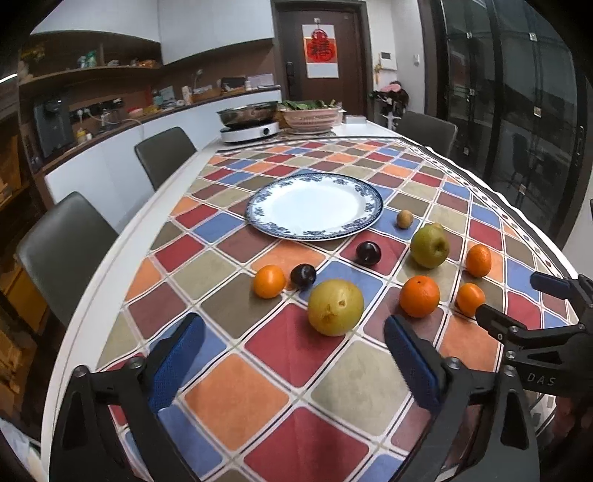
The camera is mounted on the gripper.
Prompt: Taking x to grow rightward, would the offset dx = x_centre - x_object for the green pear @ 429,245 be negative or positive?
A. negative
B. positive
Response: A.

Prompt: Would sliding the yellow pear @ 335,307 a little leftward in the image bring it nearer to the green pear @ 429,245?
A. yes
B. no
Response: B.

